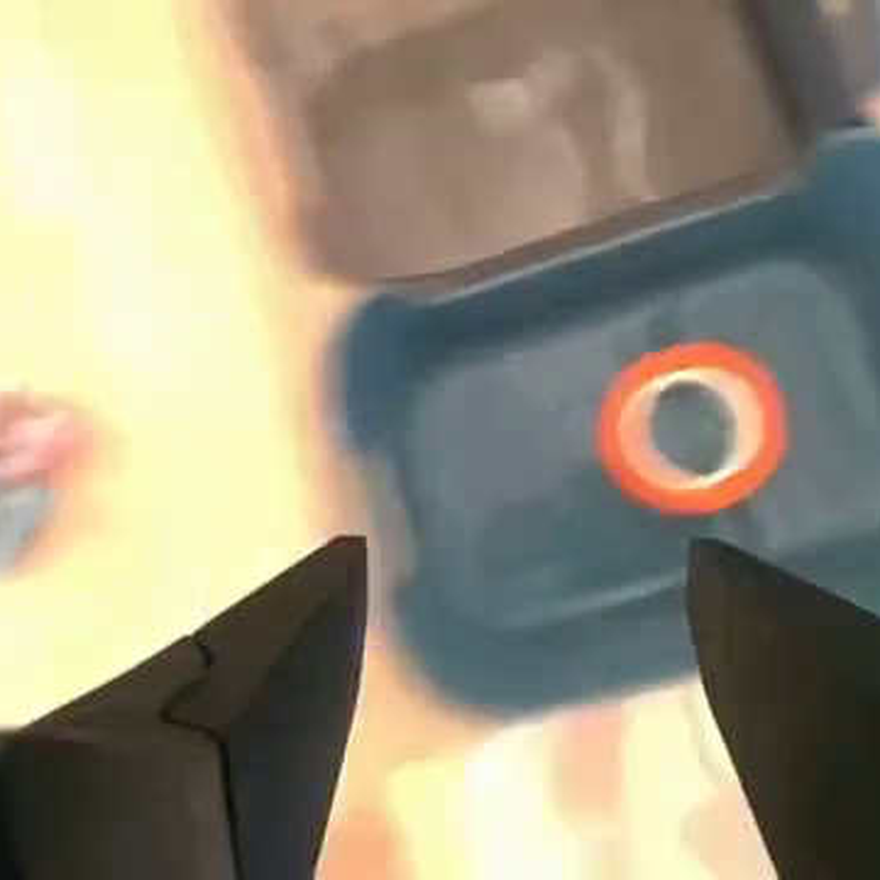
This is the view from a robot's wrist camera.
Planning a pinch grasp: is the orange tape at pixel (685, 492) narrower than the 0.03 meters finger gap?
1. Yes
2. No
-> 2
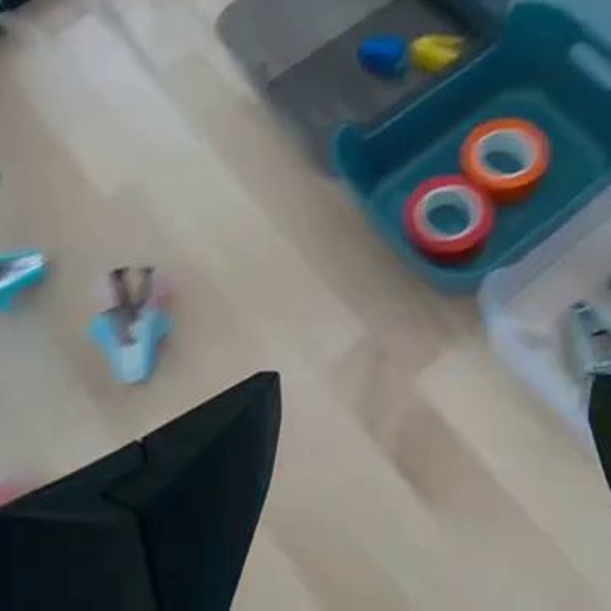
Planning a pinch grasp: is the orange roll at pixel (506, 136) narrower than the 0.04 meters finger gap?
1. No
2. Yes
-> 1
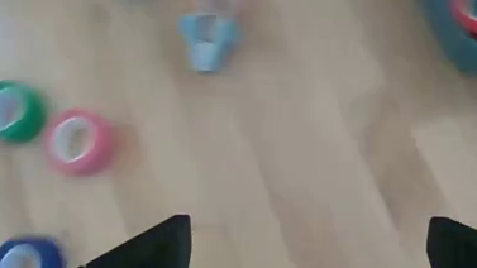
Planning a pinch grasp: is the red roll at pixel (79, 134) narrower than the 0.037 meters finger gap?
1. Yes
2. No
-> 2
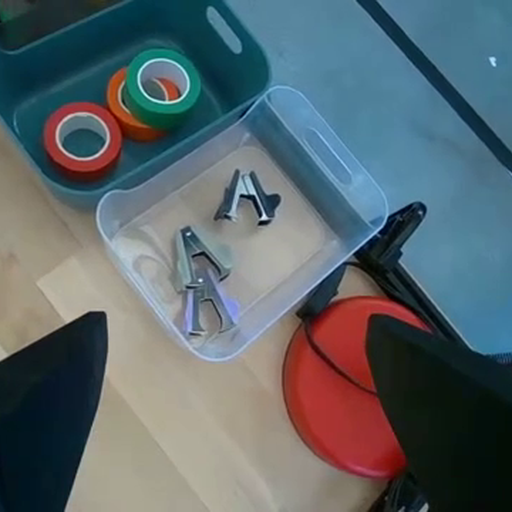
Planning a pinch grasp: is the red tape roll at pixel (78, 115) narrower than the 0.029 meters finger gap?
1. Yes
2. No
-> 2
